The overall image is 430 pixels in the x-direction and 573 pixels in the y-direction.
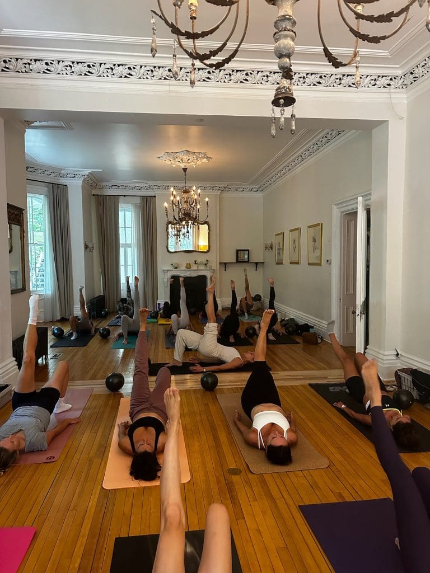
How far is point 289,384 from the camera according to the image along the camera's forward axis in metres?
4.63

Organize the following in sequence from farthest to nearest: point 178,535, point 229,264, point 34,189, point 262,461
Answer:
1. point 229,264
2. point 34,189
3. point 262,461
4. point 178,535

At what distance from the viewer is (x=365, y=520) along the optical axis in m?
2.21

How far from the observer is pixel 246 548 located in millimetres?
2020

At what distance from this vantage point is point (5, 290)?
4.14 meters

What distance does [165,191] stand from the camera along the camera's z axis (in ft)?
33.8

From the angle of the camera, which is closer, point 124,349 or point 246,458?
point 246,458

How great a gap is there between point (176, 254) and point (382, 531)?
8.89 metres

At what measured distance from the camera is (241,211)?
10.8m

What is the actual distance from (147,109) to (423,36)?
278 cm

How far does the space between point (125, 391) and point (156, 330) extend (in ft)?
11.0

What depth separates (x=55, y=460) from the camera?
2924 millimetres

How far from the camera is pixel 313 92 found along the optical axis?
4.17 m

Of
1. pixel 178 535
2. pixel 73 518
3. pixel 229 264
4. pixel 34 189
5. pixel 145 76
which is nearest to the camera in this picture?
pixel 178 535

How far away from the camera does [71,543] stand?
208 cm

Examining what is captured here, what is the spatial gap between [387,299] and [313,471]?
248 cm

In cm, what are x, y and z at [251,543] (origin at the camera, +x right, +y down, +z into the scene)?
(20, 141, 206)

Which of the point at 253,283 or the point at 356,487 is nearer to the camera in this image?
the point at 356,487

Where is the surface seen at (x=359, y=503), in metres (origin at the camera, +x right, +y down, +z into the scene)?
(0.91, 1.37, 2.37)

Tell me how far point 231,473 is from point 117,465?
0.87 m

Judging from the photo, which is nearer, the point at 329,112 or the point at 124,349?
the point at 329,112

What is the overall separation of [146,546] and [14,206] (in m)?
4.35

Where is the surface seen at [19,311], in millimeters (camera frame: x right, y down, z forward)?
(-2616, 333, 5016)
